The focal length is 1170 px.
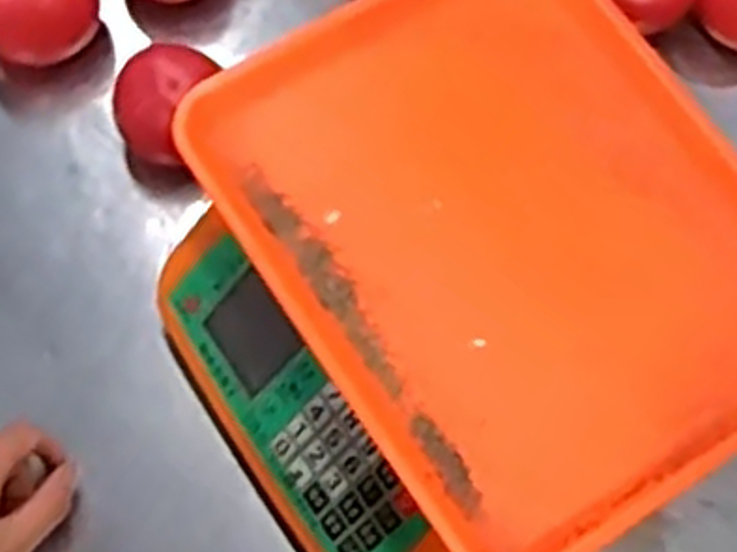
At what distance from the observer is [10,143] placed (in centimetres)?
73.1

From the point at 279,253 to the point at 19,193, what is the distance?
22.2 centimetres

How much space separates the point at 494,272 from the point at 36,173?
0.31 m

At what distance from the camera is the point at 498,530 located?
51.9 centimetres

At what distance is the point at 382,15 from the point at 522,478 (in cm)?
25.6

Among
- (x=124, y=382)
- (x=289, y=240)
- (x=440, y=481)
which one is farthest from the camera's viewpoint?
(x=124, y=382)

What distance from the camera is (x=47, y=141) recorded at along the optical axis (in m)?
0.73

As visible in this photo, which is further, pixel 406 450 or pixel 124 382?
pixel 124 382

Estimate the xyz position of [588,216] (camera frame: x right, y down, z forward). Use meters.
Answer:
(0.110, -0.030, 0.583)

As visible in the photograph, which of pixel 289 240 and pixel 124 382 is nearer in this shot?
pixel 289 240

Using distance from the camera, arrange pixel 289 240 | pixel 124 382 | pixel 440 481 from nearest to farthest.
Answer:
pixel 440 481 < pixel 289 240 < pixel 124 382

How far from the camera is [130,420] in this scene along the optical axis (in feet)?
2.19

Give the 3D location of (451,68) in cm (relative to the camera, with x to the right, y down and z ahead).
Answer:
(4.3, -10.7, 61.4)

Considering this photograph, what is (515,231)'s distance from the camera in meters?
0.58

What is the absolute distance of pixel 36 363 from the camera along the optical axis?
2.215 feet

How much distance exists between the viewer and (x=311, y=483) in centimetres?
60.3

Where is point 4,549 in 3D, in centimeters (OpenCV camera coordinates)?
(-18.3, 13.8, 59.0)

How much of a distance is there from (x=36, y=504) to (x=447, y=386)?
0.744 ft

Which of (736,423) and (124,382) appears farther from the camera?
(124,382)

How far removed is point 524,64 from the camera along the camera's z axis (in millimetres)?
609

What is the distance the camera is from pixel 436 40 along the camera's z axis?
61.8 centimetres

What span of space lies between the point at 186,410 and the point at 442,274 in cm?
18.8

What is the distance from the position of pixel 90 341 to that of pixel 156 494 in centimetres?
10.0
